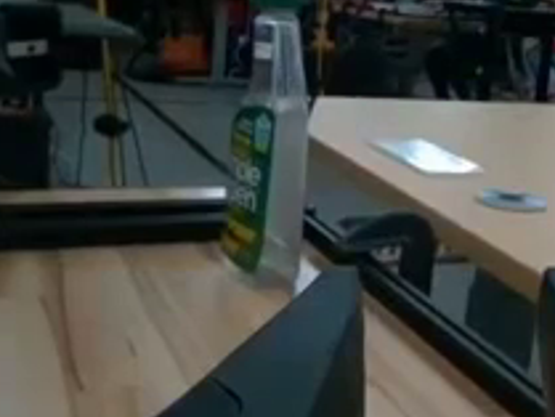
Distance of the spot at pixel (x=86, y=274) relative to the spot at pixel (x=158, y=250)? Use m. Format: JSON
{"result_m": 0.085}

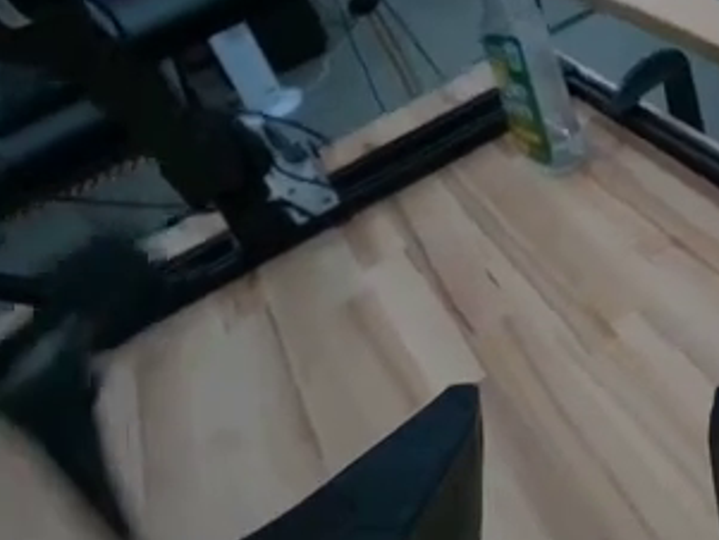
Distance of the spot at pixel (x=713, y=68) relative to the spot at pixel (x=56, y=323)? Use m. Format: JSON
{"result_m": 0.698}

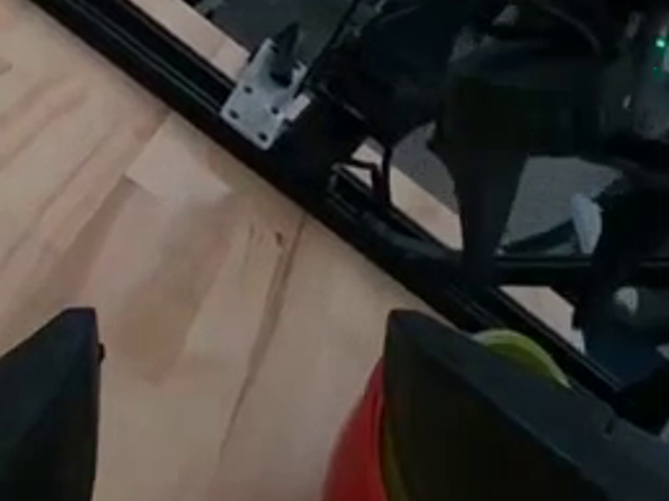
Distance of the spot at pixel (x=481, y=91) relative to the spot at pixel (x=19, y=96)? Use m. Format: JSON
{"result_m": 0.343}

